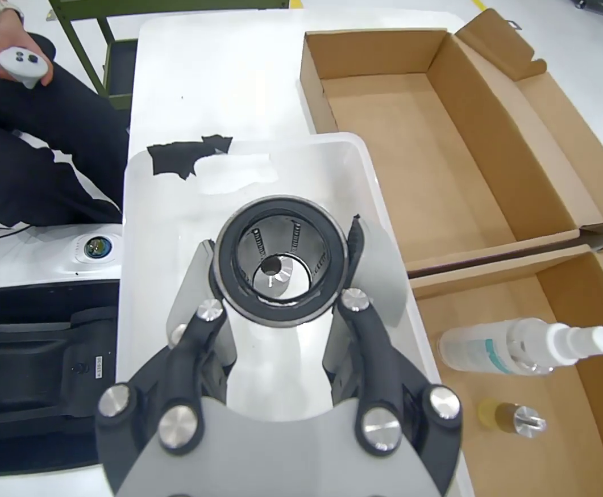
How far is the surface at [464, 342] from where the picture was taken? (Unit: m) 0.231
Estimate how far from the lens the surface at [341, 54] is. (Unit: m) 0.362
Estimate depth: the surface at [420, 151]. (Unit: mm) 356
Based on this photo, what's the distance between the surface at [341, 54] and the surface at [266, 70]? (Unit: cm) 11.2
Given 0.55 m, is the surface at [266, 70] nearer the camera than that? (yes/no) Yes.
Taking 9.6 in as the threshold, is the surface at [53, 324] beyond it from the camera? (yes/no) Yes.
